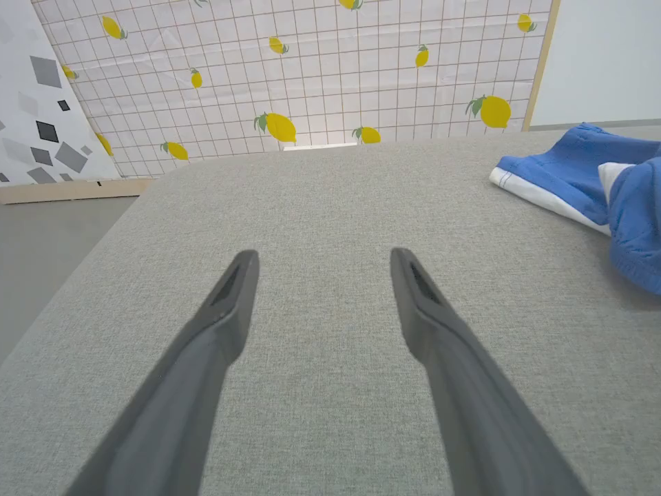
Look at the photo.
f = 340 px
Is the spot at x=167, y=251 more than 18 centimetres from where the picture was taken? yes
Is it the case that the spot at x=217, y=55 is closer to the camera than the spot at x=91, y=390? no
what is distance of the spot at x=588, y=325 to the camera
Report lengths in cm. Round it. The depth is 22 centimetres.
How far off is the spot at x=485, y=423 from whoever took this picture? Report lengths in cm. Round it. Depth: 6 centimetres.
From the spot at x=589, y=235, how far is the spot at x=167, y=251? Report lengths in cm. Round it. 38 centimetres or so.
